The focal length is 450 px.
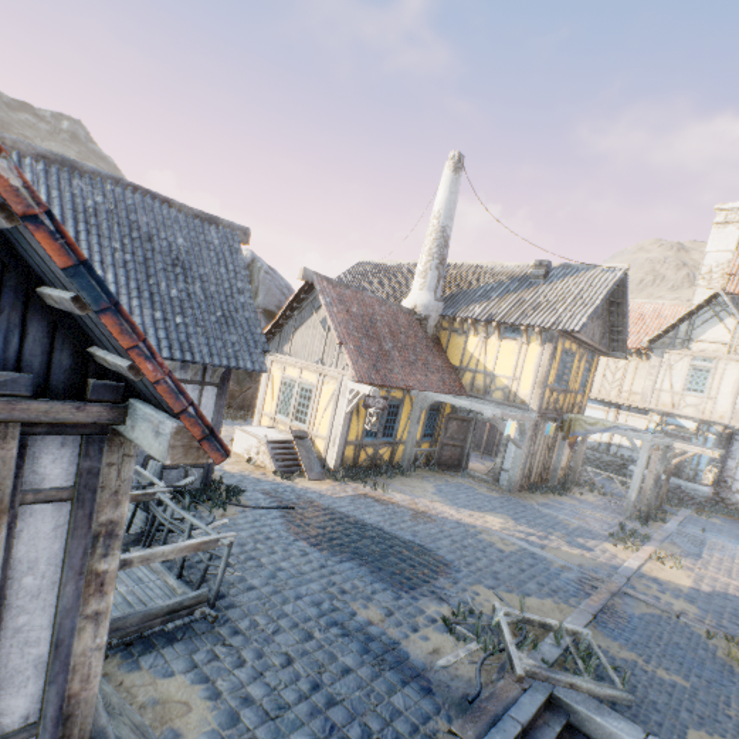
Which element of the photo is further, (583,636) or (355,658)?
(583,636)

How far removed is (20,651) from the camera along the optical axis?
2.88 m

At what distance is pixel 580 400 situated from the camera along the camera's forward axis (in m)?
19.6

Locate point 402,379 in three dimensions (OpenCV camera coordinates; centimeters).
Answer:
(101, 36, 1446)

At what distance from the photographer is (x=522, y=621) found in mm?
7113

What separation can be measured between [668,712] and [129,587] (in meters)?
7.30

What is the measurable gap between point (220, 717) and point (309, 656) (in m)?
1.37

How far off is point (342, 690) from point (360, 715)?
378 mm

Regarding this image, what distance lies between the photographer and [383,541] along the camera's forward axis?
9.33 m

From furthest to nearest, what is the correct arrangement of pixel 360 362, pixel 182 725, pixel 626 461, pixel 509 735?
pixel 626 461 → pixel 360 362 → pixel 509 735 → pixel 182 725

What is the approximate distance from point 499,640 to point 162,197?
34.0ft

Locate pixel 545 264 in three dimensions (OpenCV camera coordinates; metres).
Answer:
(6.85, -4.04, 18.31)

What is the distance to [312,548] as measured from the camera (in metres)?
8.28

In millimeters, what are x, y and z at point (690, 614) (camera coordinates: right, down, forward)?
(6421, 4947, 9003)

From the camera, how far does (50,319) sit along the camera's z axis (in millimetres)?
2522

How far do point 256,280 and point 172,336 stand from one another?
13.3m

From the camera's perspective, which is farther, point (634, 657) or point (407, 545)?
point (407, 545)

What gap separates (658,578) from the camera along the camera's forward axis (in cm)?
1071

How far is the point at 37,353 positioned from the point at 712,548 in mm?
18463

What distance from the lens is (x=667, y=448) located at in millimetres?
15848

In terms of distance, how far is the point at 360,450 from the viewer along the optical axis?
14069 mm

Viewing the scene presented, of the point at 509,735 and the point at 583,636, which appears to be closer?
the point at 509,735

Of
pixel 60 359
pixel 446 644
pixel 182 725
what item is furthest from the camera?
pixel 446 644
